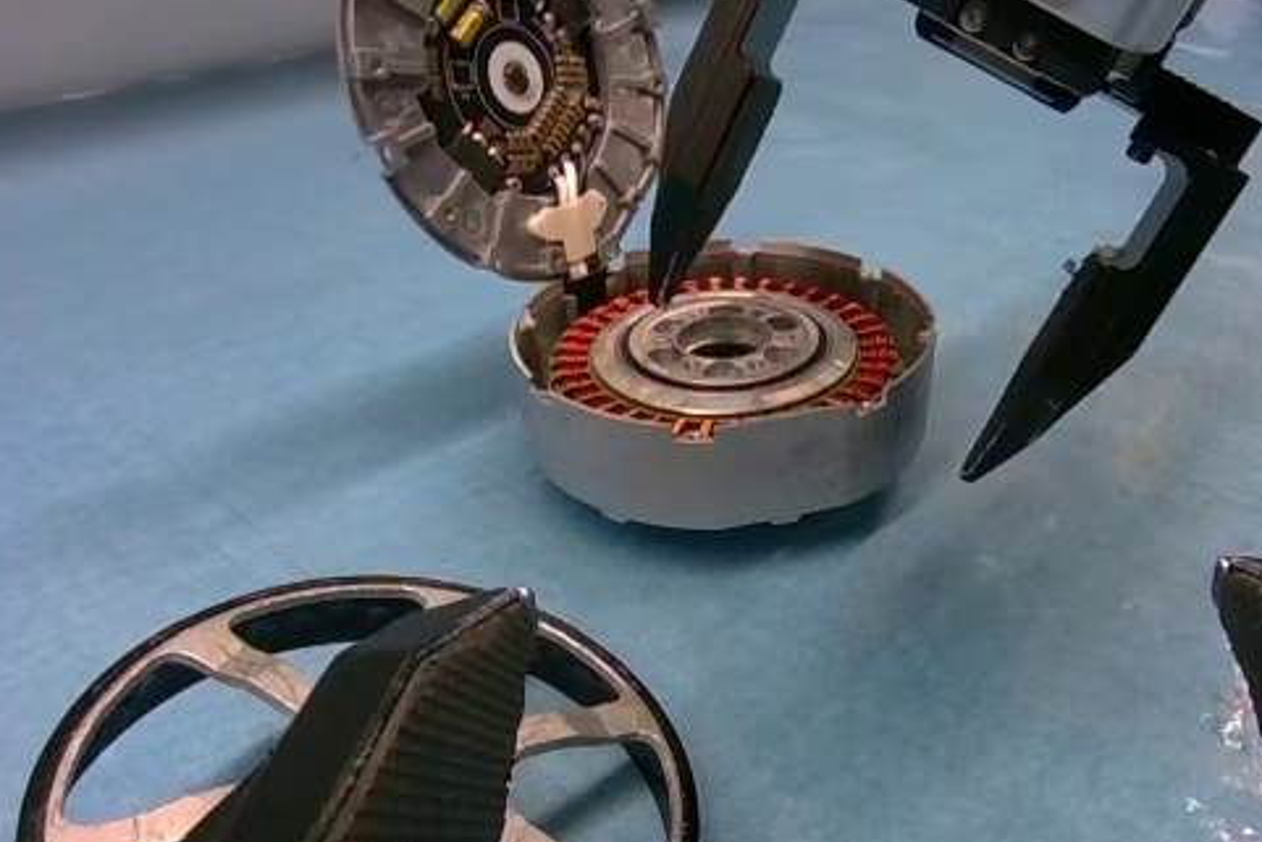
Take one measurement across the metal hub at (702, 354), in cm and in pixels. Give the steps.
Real size ≈ 6.0 cm
Endpoints: (591, 354), (856, 354)
Apparent size = 856 - 591 = 265 px
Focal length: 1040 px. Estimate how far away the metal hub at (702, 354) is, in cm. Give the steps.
Distance = focal length * real size / apparent size = 1040 * 6.0 / 265 = 23.5 cm
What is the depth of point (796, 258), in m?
0.268
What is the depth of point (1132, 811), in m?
0.169
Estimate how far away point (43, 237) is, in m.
0.346
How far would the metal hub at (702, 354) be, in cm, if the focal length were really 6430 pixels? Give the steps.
Distance = focal length * real size / apparent size = 6430 * 6.0 / 265 = 145.6 cm
